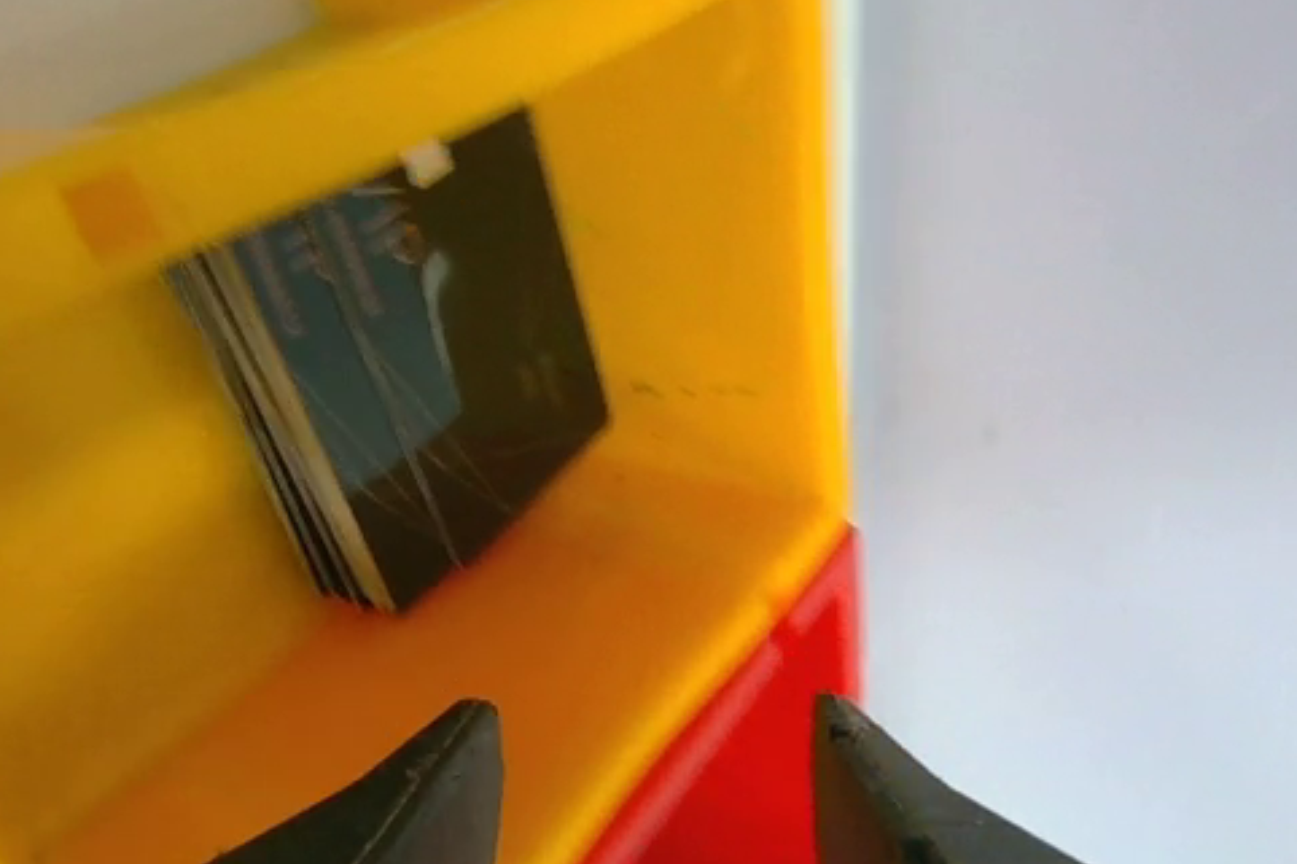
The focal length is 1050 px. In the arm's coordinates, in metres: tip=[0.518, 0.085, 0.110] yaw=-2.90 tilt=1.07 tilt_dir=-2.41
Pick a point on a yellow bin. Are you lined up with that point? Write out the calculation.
Yellow bin: at (60, 666)
Spot straight below the gripper: (250, 587)
Error right in the image ≈ -0.035 m
Error up in the image ≈ -0.001 m
Image right, in the arm's axes = (cos(yaw), sin(yaw)) = (cos(-2.90), sin(-2.90)) = (-0.971, -0.239)
Image up, in the arm's axes = (-sin(yaw), cos(yaw)) = (0.239, -0.971)
Move = error right × image right + error up × image up = -0.035 × (-0.971, -0.239) + (-0.001) × (0.239, -0.971) = (0.034, 0.009) m
Target = tip + move = (0.518, 0.085) + (0.034, 0.009) = (0.552, 0.094) m
Length of the move = √(0.034² + 0.009²) = 0.035 m
Lined up (within 0.02 m)? 0.035 ≥ 0.02, so no
